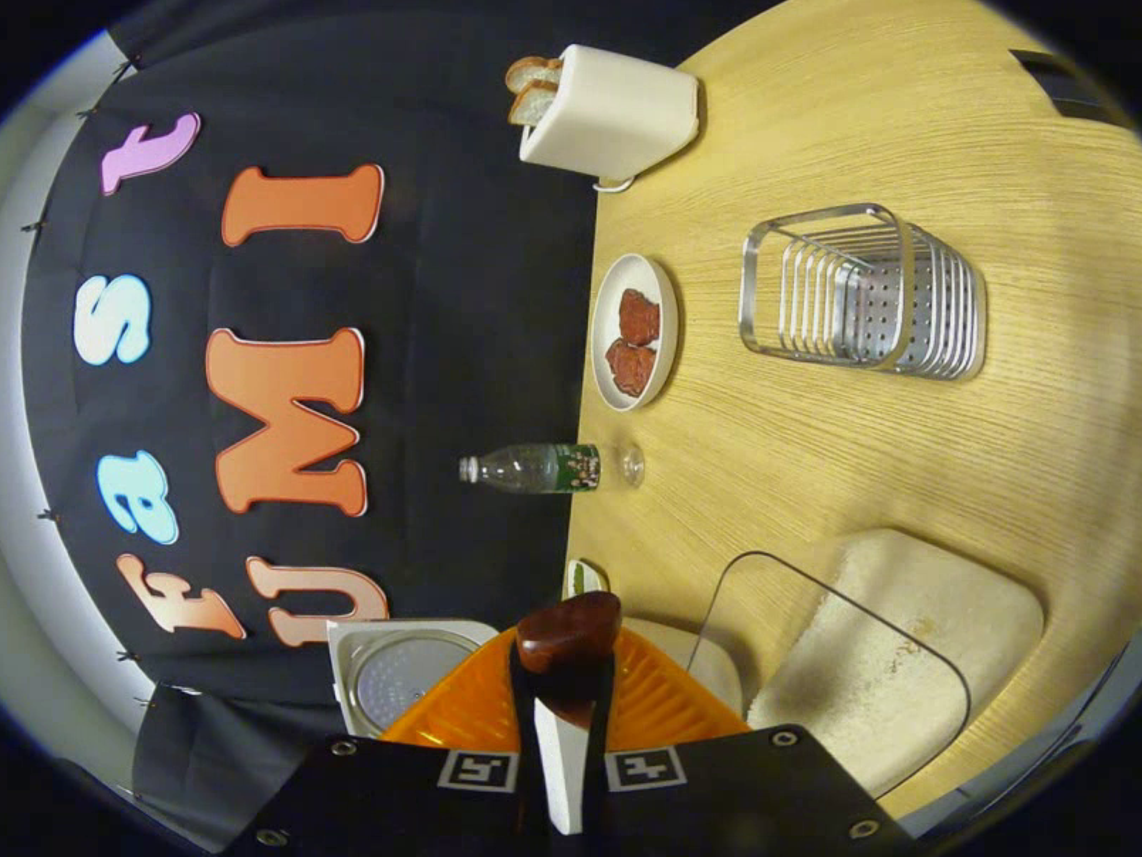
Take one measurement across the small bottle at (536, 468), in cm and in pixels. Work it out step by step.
Real size ≈ 22.3 cm
Opposite edges: (459, 468), (641, 468)
Size in the image = 641 - 459 = 182 px
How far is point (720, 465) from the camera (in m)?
0.413
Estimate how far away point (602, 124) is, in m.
0.345
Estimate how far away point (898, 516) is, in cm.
21.7
